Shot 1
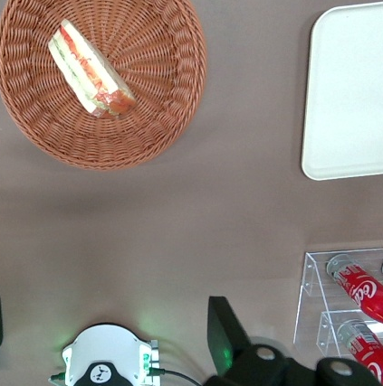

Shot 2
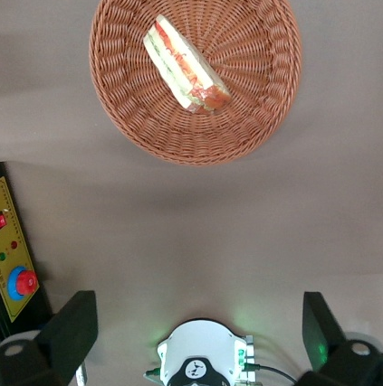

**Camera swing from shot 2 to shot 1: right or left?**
right

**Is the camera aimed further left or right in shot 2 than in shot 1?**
left

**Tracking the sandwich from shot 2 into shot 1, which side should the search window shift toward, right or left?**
left

